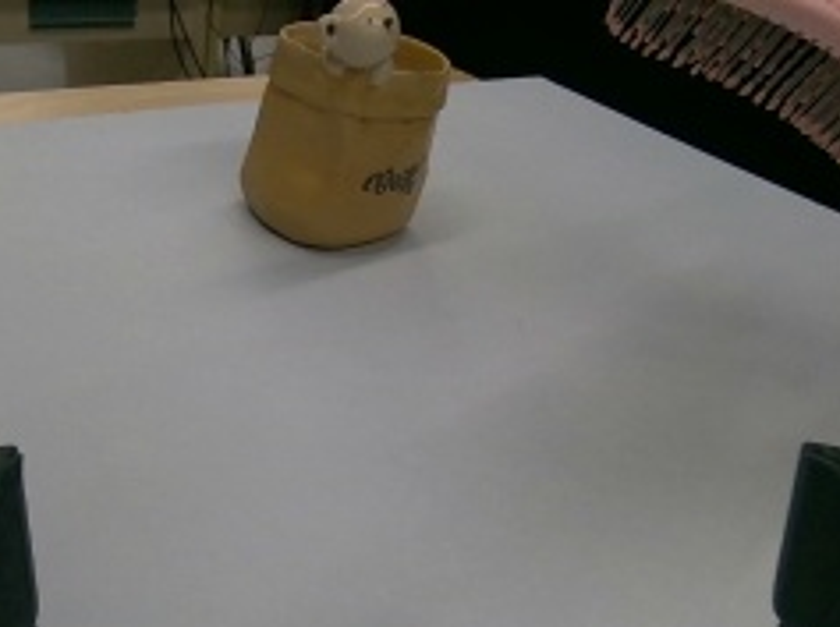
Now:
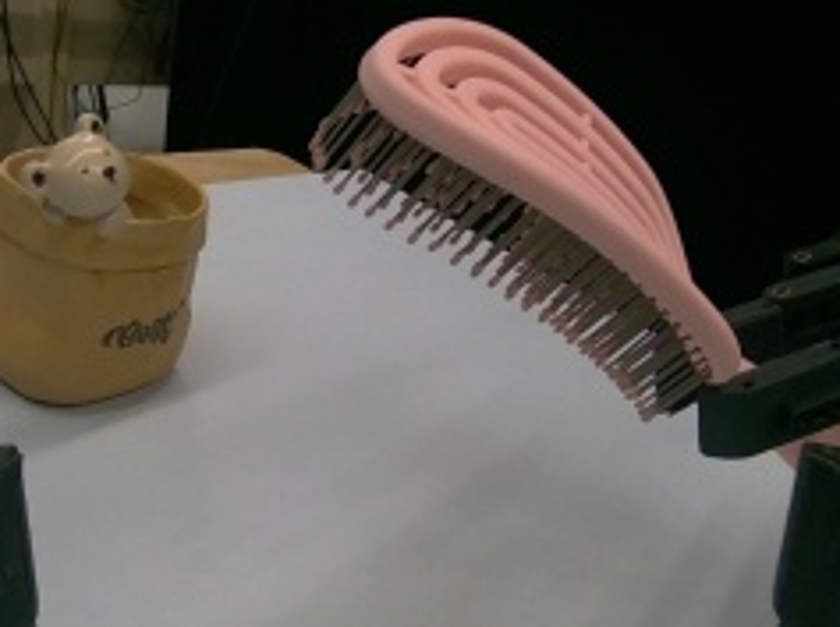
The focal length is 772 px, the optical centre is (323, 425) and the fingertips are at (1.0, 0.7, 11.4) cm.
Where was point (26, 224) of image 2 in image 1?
[308, 79]
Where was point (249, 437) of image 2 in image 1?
[482, 280]
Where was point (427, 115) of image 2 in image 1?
out of view
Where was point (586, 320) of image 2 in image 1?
[838, 129]
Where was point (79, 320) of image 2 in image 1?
[346, 166]
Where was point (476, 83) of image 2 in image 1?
out of view
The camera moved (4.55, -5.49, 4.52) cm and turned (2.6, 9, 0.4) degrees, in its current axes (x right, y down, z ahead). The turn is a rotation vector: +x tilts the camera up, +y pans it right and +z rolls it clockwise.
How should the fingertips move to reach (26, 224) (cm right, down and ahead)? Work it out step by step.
In image 1: (308, 79)
Lens distortion: small
Corrected for the turn = (308, 79) rotated by (-2.6, -9, -0.4) degrees = (184, 116)
Parallax in x = 184 - 26 = 158 px
Pixels from centre = 184 - 323 = -139 px
Depth = (focal length · move right - pixels from centre · move ahead) / parallax = (772 · 4.55 - (-139) · 4.52) / 158 = (3512.6 - (-628.28)) / 158 = 4140.88 / 158 = 26.2 cm
Right of the camera = (x - centre x) · depth / focal length = (26 - 323) · 26.2 / 772 = -10.1 cm
Down from the camera = (y - centre y) · depth / focal length = (224 - 425) · 26.2 / 772 = -6.8 cm
Offset = (right, down, depth) - fingertips = (-10.1, -6.8, 26.2) - (1.0, 0.7, 11.4) = (-11.1, -7.5, 14.8) cm
Between the fingers? no
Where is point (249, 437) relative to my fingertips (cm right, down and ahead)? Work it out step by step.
In image 1: (482, 280)
Lens distortion: small
Corrected for the turn = (482, 280) rotated by (-2.6, -9, -0.4) degrees = (357, 318)
Parallax in y = 318 - 437 = -119 px
Pixels from centre = 318 - 425 = -107 px
Depth = (focal length · move down - pixels from centre · move ahead) / parallax = (772 · (-5.49) - (-107) · 4.52) / (-119) = (-4238.28 - (-483.64)) / (-119) = -3754.64 / (-119) = 31.6 cm
Right of the camera = (x - centre x) · depth / focal length = (249 - 323) · 31.6 / 772 = -3.0 cm
Down from the camera = (y - centre y) · depth / focal length = (437 - 425) · 31.6 / 772 = 0.5 cm
Offset = (right, down, depth) - fingertips = (-3.0, 0.5, 31.6) - (1.0, 0.7, 11.4) = (-4.0, -0.2, 20.2) cm
Between the fingers? no
